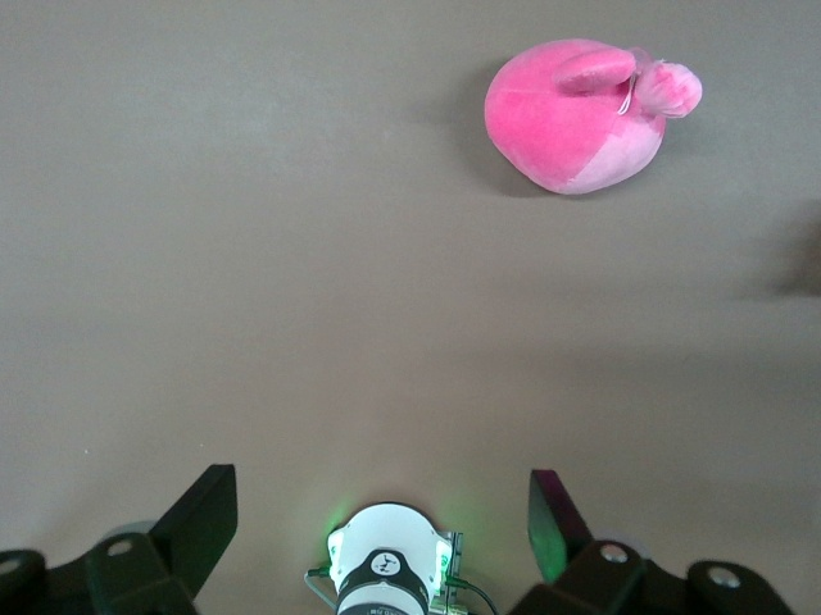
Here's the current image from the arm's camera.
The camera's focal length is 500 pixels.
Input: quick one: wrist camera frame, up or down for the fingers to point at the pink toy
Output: up
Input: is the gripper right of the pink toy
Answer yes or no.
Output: No
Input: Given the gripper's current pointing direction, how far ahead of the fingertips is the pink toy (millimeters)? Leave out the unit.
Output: 298
